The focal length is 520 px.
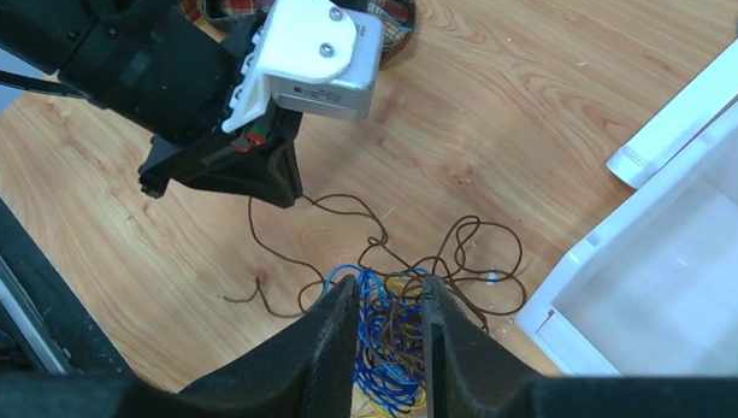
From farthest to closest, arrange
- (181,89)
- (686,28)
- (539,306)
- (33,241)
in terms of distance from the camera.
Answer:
(33,241)
(686,28)
(539,306)
(181,89)

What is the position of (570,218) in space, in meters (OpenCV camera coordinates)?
(0.144, 0.007, 0.358)

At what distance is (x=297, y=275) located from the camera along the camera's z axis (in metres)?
0.40

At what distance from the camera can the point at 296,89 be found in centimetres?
22.1

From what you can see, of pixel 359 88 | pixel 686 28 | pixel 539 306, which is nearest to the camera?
pixel 359 88

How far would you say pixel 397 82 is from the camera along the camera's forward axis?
1.451 feet

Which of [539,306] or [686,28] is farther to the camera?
[686,28]

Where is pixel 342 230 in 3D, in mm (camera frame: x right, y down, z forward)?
(-19, 17, 400)

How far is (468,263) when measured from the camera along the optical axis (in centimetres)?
36.5

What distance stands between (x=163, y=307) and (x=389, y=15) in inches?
11.79

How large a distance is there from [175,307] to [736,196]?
0.41 meters

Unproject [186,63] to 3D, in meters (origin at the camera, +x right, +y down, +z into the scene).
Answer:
(-0.082, -0.066, 0.244)

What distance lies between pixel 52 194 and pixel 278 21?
379 mm

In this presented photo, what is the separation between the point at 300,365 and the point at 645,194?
0.833 feet

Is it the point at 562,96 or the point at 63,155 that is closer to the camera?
the point at 562,96

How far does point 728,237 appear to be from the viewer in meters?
0.32

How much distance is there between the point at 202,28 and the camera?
1.727ft

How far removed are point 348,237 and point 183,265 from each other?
137mm

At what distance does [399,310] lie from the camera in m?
0.34

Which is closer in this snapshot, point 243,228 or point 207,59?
point 207,59

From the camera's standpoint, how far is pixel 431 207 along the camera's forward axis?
0.39 metres

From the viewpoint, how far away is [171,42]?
23.9 cm

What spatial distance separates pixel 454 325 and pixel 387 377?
23.9 cm
